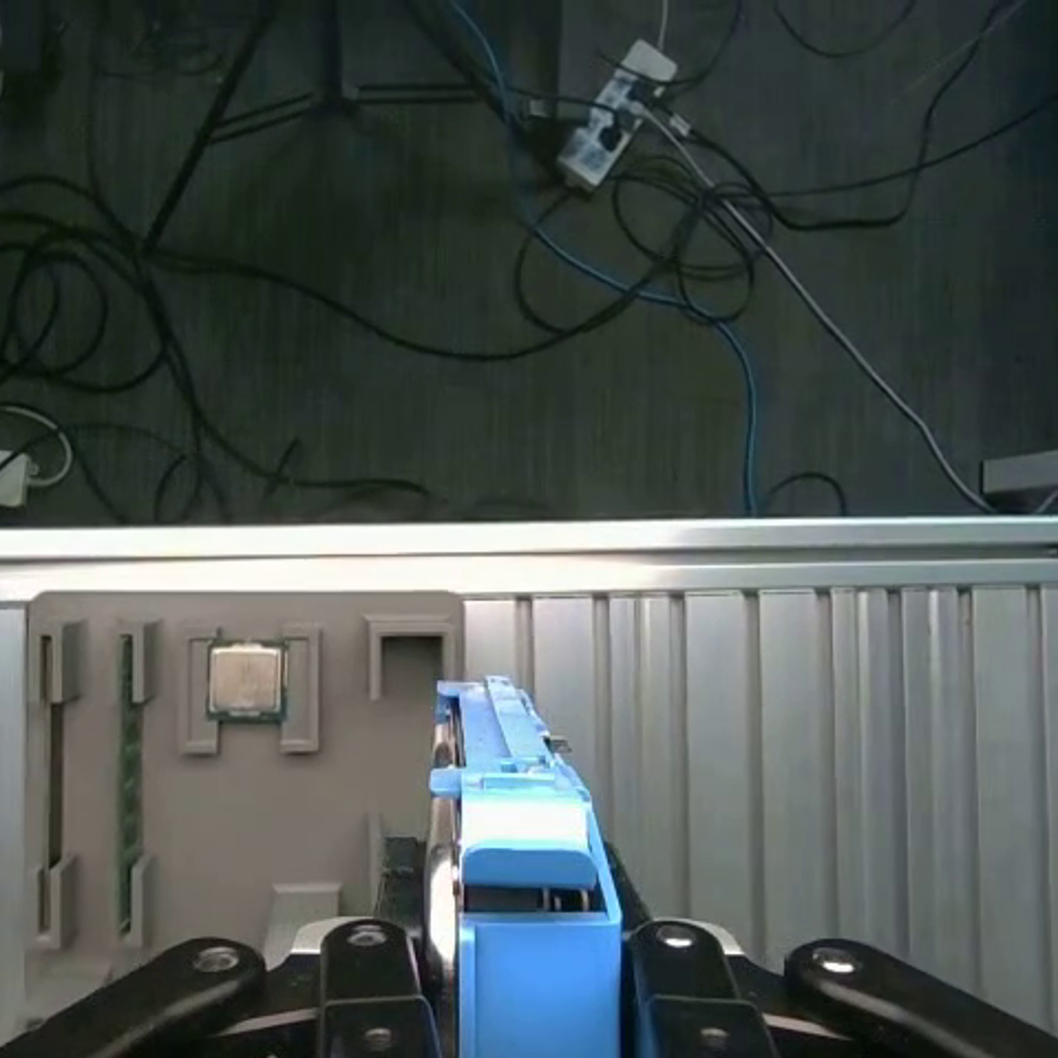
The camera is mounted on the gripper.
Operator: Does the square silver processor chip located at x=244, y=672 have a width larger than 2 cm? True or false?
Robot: true
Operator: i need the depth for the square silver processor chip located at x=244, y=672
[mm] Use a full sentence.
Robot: The distance between the lens and the square silver processor chip located at x=244, y=672 is 406 mm.
